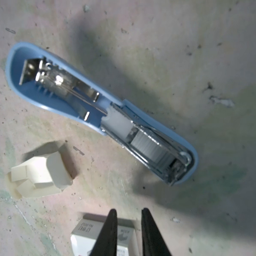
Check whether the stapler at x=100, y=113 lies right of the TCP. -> no
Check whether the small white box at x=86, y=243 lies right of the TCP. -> no
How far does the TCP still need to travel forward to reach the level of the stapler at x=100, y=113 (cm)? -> 2.6 centimeters
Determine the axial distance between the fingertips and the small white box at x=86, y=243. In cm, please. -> 0.6 centimeters
